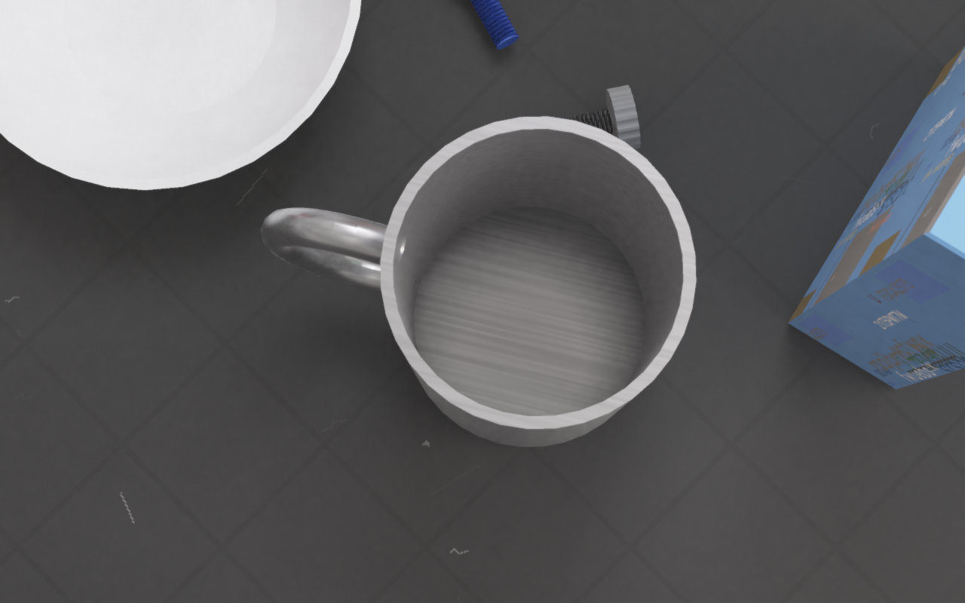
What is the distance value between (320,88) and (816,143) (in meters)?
0.151

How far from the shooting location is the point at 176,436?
507 millimetres

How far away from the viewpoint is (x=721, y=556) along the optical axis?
50.1 centimetres

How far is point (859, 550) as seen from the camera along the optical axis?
1.644ft

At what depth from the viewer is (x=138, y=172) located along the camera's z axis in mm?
490

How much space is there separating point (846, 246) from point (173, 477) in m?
0.206

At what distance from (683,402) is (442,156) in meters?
0.138

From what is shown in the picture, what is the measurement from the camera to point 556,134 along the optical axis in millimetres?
412

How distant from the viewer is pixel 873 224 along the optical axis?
0.445 m

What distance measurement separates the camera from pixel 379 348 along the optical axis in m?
0.510

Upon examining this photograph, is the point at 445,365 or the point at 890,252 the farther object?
the point at 445,365

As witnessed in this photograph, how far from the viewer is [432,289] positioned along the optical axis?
19.99 inches

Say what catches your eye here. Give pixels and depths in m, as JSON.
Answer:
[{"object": "mug", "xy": [519, 275], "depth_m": 0.508}]

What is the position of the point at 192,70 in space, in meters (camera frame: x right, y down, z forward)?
(-0.088, -0.070, 0.516)

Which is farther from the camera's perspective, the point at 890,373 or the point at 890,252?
the point at 890,373

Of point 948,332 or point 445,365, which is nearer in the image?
point 948,332

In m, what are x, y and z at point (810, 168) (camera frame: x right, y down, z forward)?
(0.099, -0.040, 0.515)

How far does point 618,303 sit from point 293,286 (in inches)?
3.83
